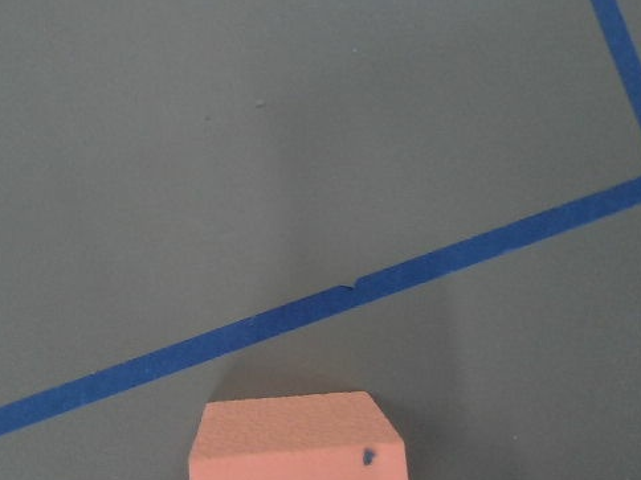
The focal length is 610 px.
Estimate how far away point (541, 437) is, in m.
0.23
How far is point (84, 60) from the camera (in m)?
0.24
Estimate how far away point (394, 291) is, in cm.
23.3
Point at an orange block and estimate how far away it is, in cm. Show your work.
Location: (321, 454)
Edges: (191, 454), (404, 454)
Span in the image = 404 - 191 = 213 px
Real span ≈ 5.9 cm
Distance from the camera = focal length × real span / span in the image = 610 × 5.9 / 213 = 16.9 cm
